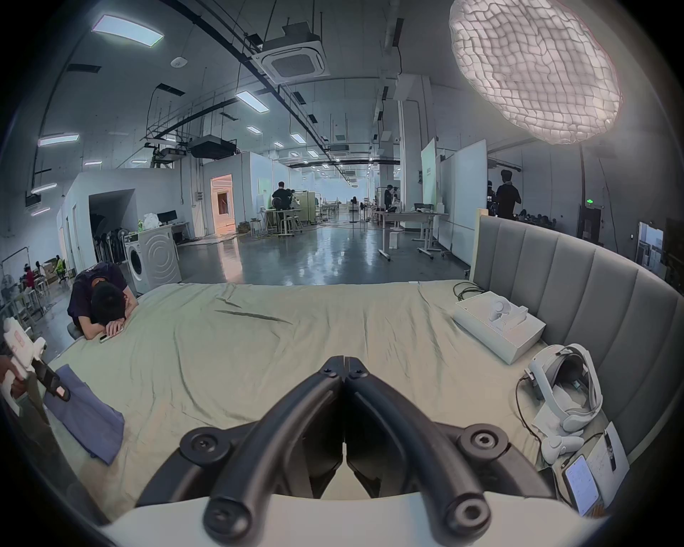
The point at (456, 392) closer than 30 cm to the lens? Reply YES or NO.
NO
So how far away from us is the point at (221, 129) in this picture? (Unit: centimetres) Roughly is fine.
490 cm
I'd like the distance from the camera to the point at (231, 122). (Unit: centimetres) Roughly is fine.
496 cm
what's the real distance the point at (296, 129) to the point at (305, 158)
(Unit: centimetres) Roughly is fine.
118 cm
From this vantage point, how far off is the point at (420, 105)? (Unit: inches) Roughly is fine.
171 in
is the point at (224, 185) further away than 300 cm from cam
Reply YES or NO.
YES
